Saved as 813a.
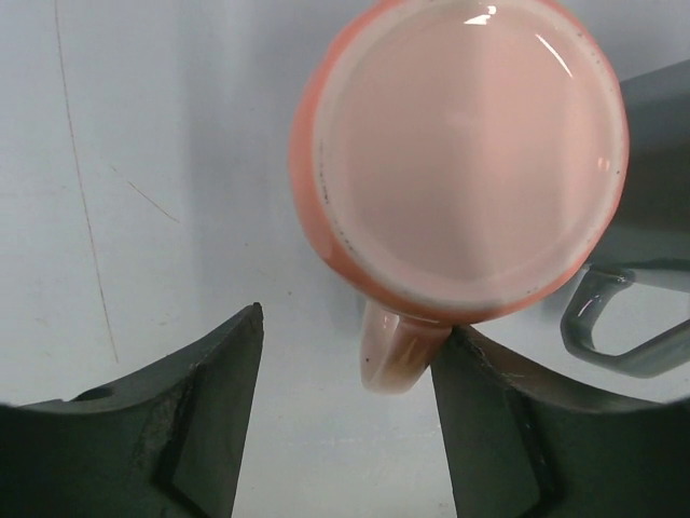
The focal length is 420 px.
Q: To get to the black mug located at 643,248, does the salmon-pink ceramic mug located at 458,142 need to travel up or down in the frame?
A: down
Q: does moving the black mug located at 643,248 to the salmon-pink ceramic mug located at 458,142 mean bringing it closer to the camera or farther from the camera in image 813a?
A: closer
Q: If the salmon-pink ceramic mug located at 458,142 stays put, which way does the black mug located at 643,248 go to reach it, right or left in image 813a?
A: left
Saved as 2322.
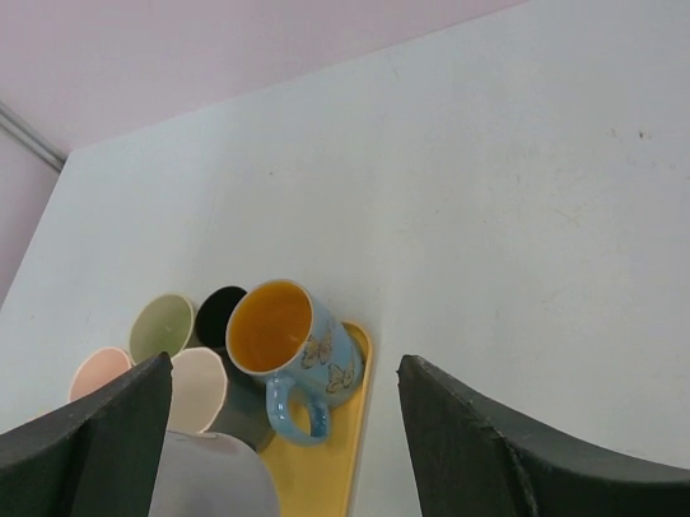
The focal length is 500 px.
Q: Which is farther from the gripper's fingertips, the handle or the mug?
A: the mug
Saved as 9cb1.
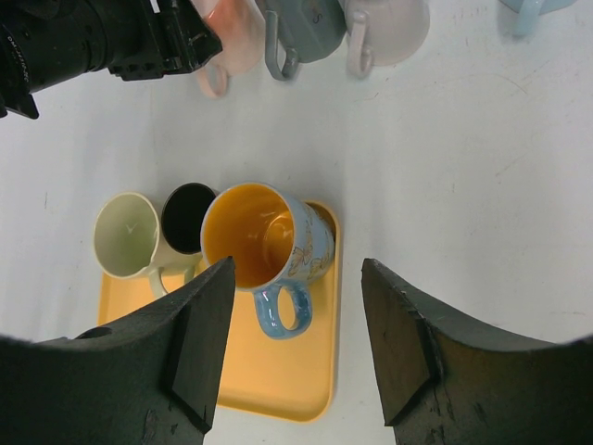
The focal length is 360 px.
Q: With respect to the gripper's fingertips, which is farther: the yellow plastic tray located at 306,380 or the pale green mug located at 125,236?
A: the pale green mug
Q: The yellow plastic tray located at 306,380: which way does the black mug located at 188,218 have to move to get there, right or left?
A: right
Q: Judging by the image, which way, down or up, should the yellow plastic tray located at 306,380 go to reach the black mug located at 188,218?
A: up
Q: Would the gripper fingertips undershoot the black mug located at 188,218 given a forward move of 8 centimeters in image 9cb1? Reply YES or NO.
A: YES
